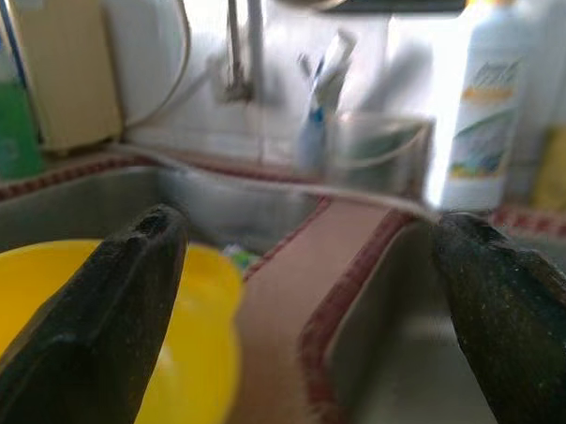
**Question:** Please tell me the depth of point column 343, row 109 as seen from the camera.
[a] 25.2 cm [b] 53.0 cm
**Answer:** [b] 53.0 cm

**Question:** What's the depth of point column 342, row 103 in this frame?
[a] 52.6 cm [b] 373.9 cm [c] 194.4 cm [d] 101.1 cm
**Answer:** [a] 52.6 cm

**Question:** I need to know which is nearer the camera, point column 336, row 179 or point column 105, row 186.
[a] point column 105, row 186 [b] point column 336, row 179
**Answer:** [b] point column 336, row 179

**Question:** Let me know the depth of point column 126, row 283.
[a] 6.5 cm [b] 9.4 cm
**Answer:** [a] 6.5 cm

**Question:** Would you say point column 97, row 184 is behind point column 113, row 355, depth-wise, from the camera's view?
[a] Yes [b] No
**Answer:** [a] Yes

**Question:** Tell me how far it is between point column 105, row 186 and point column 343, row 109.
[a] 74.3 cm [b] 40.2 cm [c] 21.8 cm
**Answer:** [b] 40.2 cm

